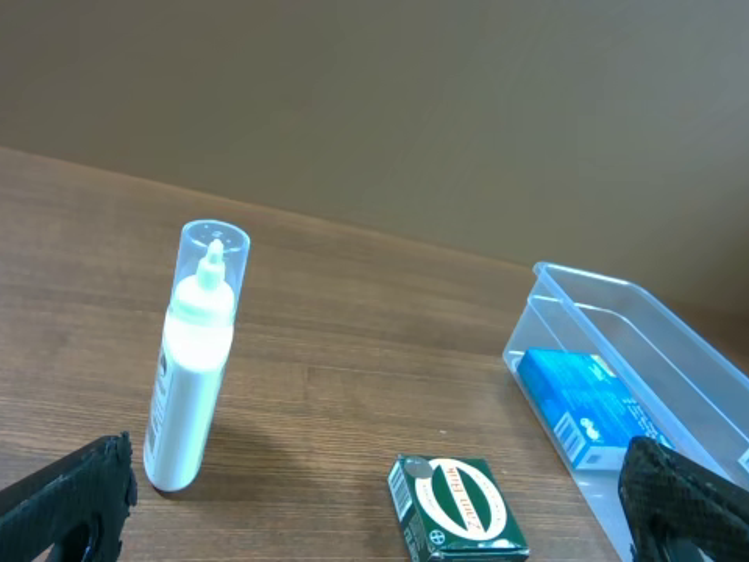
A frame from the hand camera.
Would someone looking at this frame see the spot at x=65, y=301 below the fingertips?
Nope.
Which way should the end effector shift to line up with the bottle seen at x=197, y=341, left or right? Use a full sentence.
To center on the bottle seen at x=197, y=341, the arm must translate left.
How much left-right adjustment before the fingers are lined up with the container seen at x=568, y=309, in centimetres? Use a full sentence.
The lateral offset of the container seen at x=568, y=309 from the gripper fingertips is 15.0 centimetres to the right.
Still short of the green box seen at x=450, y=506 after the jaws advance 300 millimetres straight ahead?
nope
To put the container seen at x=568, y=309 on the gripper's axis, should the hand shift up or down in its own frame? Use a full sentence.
In gripper coordinates, pointing straight at the container seen at x=568, y=309 requires the gripper to move down.
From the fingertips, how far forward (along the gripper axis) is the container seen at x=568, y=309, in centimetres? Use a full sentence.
In the gripper's forward direction, the gap from the tips to the container seen at x=568, y=309 measures 28.3 centimetres.
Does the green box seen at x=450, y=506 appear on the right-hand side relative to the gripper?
yep
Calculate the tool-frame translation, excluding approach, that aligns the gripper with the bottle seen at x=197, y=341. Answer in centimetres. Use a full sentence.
The alignment correction needed for the bottle seen at x=197, y=341 in the gripper's frame is 7.9 centimetres to the left and 4.7 centimetres down.
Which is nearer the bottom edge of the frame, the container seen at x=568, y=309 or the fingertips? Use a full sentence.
The fingertips are nearer the bottom of the frame than the container seen at x=568, y=309.
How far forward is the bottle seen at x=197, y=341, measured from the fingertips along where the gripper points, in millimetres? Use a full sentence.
In the gripper's forward direction, the gap from the tips to the bottle seen at x=197, y=341 measures 114 millimetres.
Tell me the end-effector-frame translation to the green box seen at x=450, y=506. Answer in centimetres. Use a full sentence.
The hand-frame displacement from the fingertips to the green box seen at x=450, y=506 is 3.9 centimetres to the right, 16.3 centimetres down and 12.7 centimetres forward.
